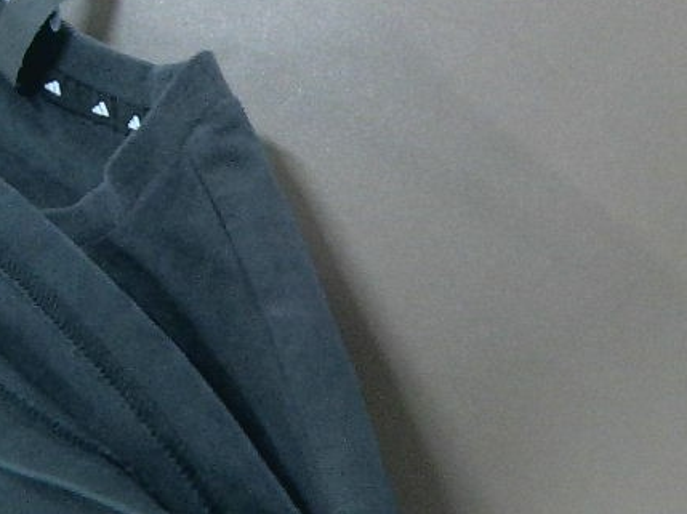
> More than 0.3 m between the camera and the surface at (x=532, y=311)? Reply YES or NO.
NO
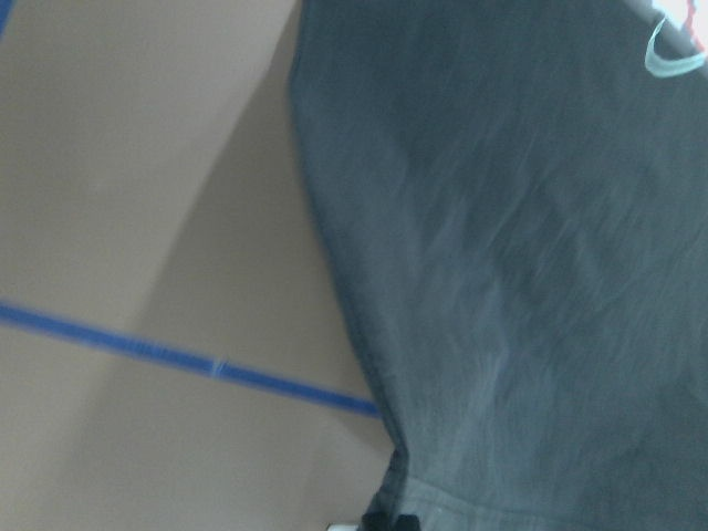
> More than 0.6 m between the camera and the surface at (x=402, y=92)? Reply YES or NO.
NO
